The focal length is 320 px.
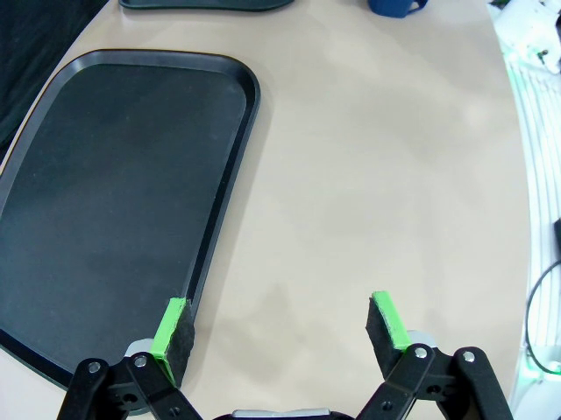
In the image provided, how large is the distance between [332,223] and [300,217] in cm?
2.7

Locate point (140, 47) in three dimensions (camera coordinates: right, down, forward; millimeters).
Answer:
(-166, -202, 316)

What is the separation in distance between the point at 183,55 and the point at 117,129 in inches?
4.14

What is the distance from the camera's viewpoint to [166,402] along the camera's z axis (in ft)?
0.251

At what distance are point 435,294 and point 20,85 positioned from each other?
0.544 meters

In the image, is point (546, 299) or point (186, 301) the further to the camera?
point (546, 299)

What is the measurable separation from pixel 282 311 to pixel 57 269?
0.675 feet

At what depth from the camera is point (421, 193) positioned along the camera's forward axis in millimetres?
271

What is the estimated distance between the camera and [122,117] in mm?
282

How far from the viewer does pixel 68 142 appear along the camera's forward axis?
10.79 inches

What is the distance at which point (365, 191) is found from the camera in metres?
0.270

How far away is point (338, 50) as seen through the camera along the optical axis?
319 millimetres

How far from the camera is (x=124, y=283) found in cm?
23.6

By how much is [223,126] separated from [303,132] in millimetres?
74

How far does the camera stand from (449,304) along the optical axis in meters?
0.242

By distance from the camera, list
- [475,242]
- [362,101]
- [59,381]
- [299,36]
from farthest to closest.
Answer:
[299,36], [362,101], [475,242], [59,381]

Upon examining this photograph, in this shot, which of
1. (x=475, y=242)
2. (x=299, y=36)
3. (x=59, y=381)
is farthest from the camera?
(x=299, y=36)

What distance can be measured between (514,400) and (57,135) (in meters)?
0.698

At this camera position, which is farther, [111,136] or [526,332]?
[526,332]

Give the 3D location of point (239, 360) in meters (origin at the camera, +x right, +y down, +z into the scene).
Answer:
(-0.031, 0.110, 0.225)

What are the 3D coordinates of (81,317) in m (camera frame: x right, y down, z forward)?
(-0.170, 0.086, 0.225)

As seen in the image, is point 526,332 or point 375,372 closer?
point 375,372

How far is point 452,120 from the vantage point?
11.74 inches
